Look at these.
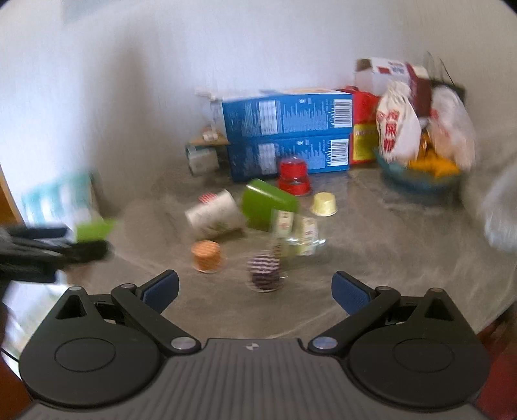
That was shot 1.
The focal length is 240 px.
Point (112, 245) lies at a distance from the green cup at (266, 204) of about 12 in.
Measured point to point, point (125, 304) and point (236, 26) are 31 in apart.
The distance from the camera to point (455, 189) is 16 in.
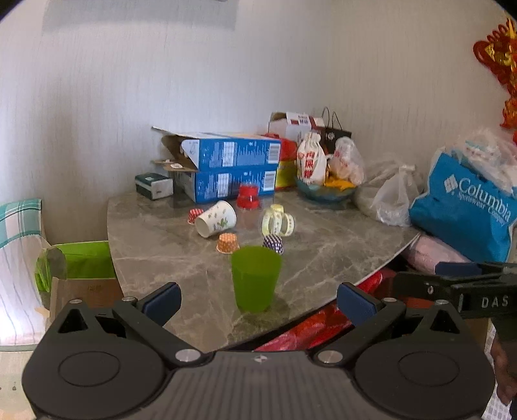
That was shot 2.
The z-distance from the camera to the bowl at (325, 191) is 30 in.
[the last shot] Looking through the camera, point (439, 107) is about 27 in away.
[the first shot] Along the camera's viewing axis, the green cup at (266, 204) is 15 in out.
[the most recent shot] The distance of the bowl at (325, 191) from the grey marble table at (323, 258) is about 13 in.
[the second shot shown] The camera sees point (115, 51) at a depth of 21 in.
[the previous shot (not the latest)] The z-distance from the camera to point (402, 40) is 23 in.
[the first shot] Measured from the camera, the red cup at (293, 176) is 19 in away.
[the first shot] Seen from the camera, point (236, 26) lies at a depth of 22 in.
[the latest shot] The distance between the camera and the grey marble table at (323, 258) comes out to 19 in.
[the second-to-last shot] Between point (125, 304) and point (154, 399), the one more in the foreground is point (154, 399).
